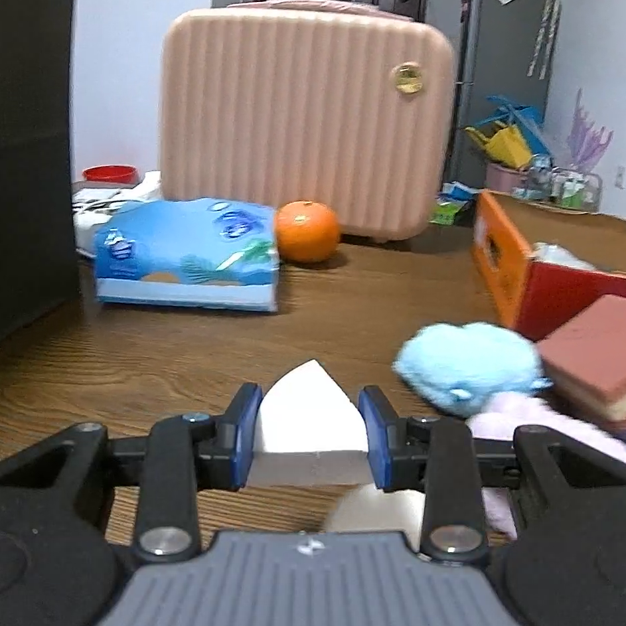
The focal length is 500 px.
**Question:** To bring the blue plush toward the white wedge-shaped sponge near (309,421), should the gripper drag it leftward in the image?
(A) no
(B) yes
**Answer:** B

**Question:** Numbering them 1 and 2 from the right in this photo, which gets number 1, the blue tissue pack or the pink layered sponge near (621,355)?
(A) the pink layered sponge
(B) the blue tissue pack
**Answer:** A

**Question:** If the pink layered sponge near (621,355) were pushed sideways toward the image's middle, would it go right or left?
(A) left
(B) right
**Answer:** A

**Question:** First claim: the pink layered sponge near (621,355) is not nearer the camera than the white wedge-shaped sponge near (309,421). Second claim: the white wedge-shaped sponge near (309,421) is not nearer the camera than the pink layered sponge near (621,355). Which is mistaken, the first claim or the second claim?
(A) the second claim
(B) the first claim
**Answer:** A

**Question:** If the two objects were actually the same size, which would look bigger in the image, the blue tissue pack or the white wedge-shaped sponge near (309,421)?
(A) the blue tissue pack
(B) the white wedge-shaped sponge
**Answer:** B

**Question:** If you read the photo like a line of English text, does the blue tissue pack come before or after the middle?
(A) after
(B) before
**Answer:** B

